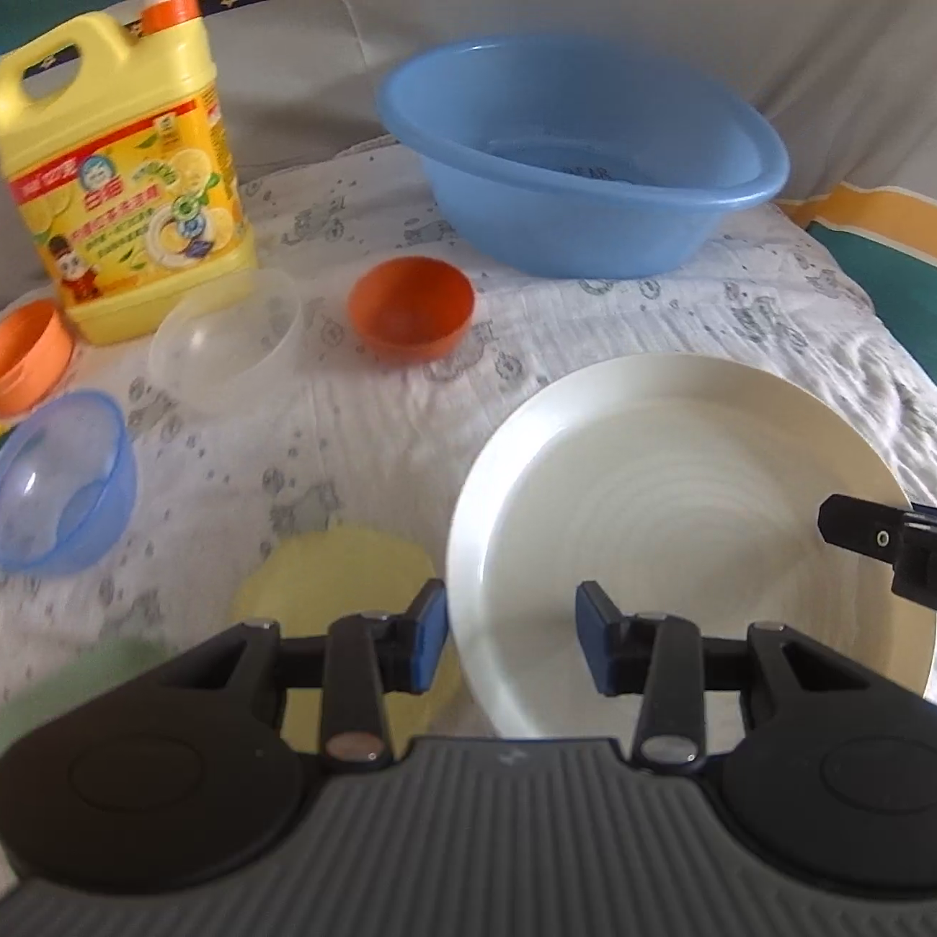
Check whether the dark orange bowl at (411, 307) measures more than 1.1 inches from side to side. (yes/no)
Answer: Yes.
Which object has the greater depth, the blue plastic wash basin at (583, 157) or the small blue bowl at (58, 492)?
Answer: The blue plastic wash basin.
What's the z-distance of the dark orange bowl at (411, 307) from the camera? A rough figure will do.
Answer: Roughly 11 inches.
